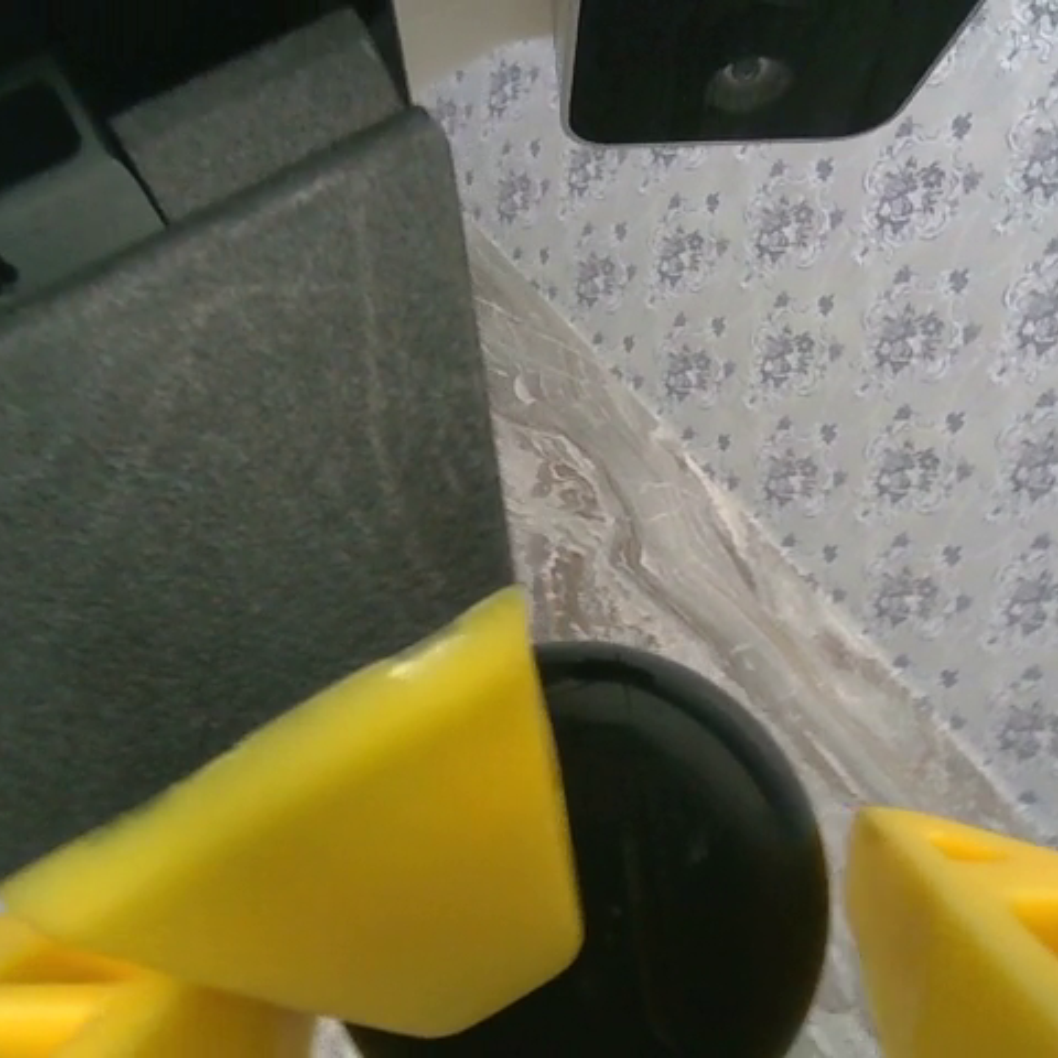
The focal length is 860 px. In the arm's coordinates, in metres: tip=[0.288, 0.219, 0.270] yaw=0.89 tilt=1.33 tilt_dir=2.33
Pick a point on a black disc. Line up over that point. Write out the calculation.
Black disc: pixel (702, 871)
Spot straight below the gripper: (590, 855)
Offset right in the picture ≈ 0.004 m
Offset up in the picture ≈ -0.008 m
Picture right, in the arm's axes = (cos(yaw), sin(yaw)) = (cos(0.89), sin(0.89)) = (0.629, 0.777)
Picture up, in the arm's axes = (-sin(yaw), cos(yaw)) = (-0.777, 0.629)
Move = offset right × picture right + offset up × picture up = 0.004 × (0.629, 0.777) + (-0.008) × (-0.777, 0.629) = (0.009, -0.002) m
Goal = tip + move = (0.288, 0.219) + (0.009, -0.002) = (0.297, 0.217) m
Distance to move = √(0.009² + (-0.002)²) = 0.009 m
Lined up before moving (within 0.02 m)? 0.009 < 0.02, so yes
